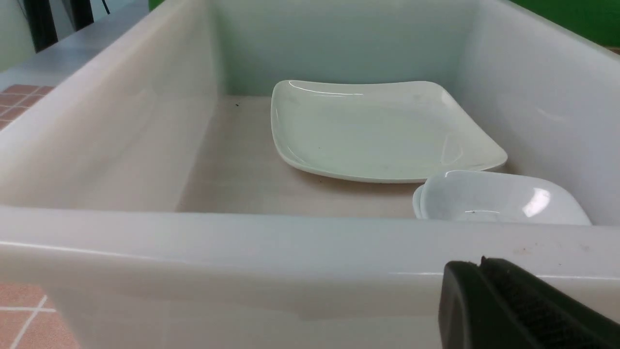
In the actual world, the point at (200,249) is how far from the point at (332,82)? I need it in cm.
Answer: 47.5
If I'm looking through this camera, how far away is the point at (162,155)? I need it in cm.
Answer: 35.6
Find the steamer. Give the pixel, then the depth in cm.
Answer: can't see any steamer
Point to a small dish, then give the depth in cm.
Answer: (499,199), 38.6 cm
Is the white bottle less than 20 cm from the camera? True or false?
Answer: white bottle not visible
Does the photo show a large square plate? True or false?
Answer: true
